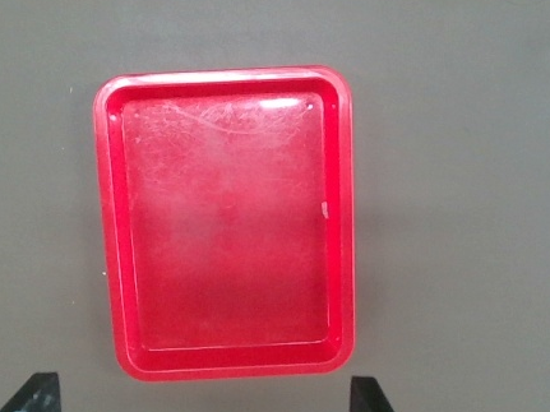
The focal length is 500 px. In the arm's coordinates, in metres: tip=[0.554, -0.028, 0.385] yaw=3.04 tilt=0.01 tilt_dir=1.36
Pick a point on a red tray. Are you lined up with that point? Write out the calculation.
Red tray: at (225, 221)
Spot straight below the gripper: (230, 217)
Offset right in the picture ≈ -0.007 m
Offset up in the picture ≈ -0.005 m
Picture right, in the arm's axes = (cos(yaw), sin(yaw)) = (cos(3.04), sin(3.04)) = (-0.995, 0.101)
Picture up, in the arm's axes = (-sin(yaw), cos(yaw)) = (-0.101, -0.995)
Move = offset right × picture right + offset up × picture up = -0.007 × (-0.995, 0.101) + (-0.005) × (-0.101, -0.995) = (0.007, 0.004) m
Goal = tip + move = (0.554, -0.028) + (0.007, 0.004) = (0.561, -0.024) m
Distance to move = √(0.007² + 0.004²) = 0.008 m
Lined up (within 0.02 m)? 0.008 < 0.02, so yes
